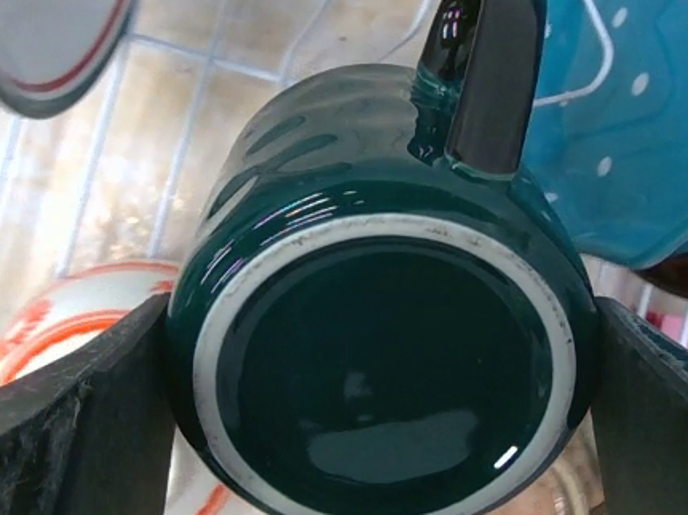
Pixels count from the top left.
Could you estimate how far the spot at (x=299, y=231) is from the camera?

About 11.1 cm

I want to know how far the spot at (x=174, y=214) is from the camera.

About 29.7 cm

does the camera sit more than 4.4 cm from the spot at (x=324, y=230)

Yep

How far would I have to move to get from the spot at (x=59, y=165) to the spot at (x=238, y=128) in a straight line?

About 7.4 cm

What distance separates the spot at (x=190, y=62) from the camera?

About 29.5 cm

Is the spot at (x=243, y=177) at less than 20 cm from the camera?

Yep

